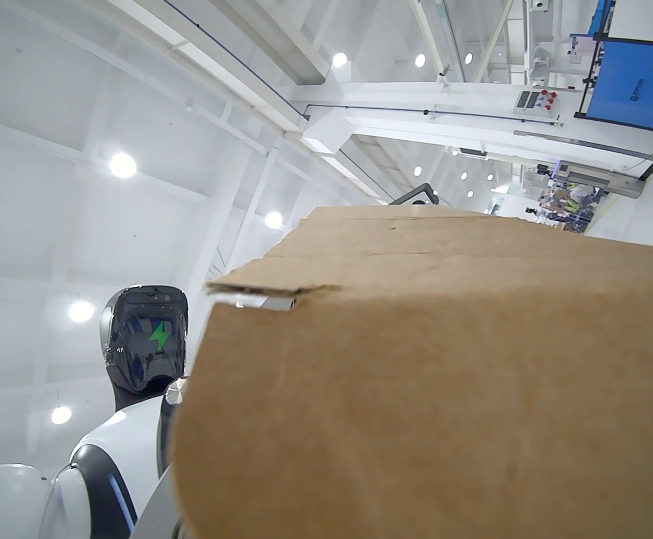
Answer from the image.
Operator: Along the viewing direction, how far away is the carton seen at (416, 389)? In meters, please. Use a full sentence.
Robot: The camera sees the carton seen at (416, 389) at a depth of 0.05 m.
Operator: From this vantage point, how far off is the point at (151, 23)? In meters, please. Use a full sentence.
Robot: The camera sees the point at (151, 23) at a depth of 2.19 m.
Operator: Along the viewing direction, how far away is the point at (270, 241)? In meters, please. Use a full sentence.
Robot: The point at (270, 241) sits 4.03 m from the camera.
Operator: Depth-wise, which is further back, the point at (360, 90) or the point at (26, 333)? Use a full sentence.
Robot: Between the point at (360, 90) and the point at (26, 333), the more distant from the lens is the point at (360, 90).
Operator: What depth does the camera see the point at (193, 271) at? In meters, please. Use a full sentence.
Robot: From the lens, the point at (193, 271) is about 3.48 m away.
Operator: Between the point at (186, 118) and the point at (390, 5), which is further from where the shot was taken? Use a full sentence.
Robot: Of the pair the point at (390, 5) and the point at (186, 118), the one farther out is the point at (390, 5).
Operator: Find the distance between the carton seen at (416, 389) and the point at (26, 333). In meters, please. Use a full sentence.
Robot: Measured in 3D, the distance from the carton seen at (416, 389) to the point at (26, 333) is 4.18 m.
